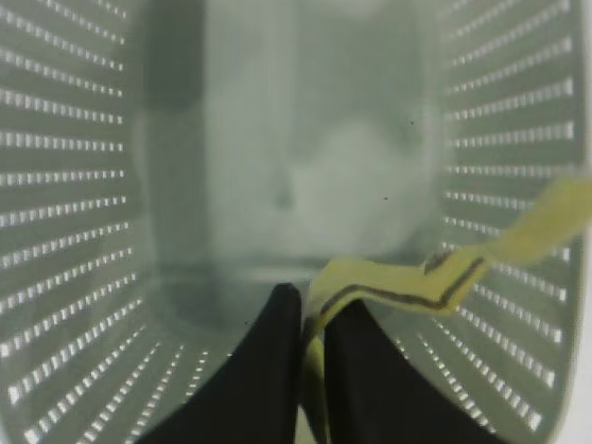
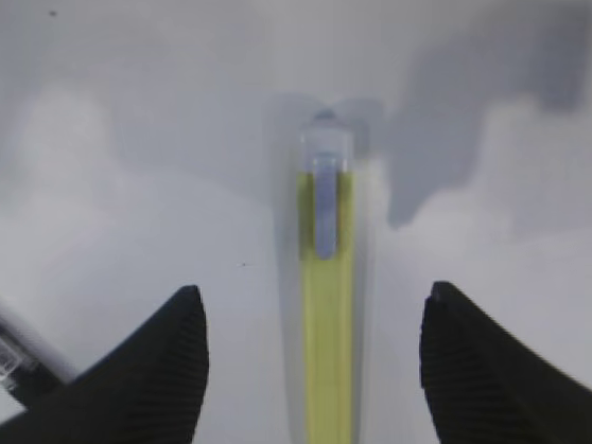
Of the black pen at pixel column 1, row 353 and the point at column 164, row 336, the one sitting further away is the black pen at pixel column 1, row 353.
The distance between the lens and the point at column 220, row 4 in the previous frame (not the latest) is 8.3 in.
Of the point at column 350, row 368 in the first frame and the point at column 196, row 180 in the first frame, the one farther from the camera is the point at column 196, row 180 in the first frame.
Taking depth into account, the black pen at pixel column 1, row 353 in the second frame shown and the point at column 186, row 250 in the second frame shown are 2.8 in apart.
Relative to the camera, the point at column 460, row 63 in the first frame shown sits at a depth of 7.8 in.
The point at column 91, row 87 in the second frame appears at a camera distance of 5.6 in.
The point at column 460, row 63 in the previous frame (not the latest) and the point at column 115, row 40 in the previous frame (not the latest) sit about 5.3 in from each other.
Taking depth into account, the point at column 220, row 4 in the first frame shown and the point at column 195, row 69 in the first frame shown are 1.1 in apart.
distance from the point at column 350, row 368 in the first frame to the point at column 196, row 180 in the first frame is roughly 5.8 in
